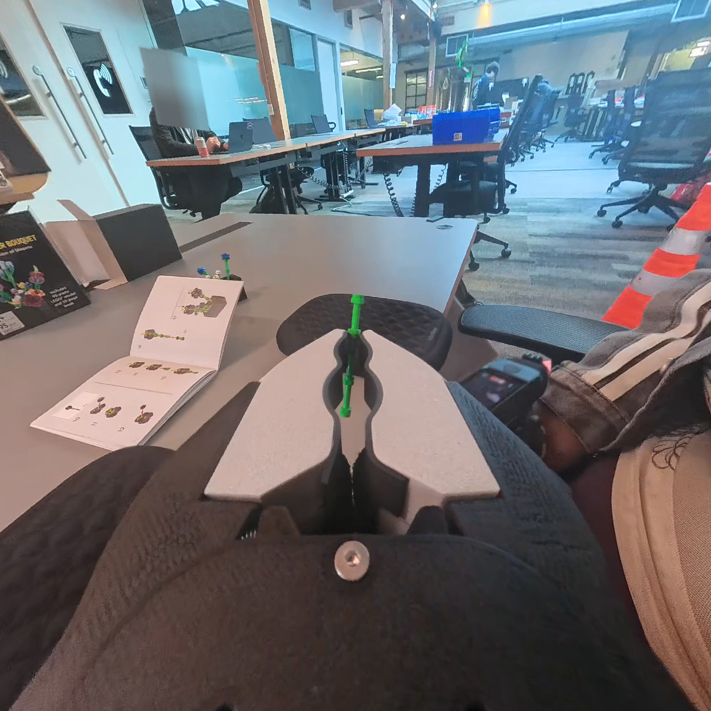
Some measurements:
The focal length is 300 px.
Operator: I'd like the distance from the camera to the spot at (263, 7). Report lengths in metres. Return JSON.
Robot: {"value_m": 3.464}
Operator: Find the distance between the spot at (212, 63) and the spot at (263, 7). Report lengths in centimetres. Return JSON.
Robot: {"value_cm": 142.8}
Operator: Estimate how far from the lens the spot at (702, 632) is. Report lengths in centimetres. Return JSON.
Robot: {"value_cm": 13.6}
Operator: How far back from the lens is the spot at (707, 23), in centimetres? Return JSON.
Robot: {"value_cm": 393.2}
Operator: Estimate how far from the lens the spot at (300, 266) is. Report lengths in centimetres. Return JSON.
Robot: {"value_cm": 51.9}
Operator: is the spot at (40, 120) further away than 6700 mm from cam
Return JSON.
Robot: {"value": false}
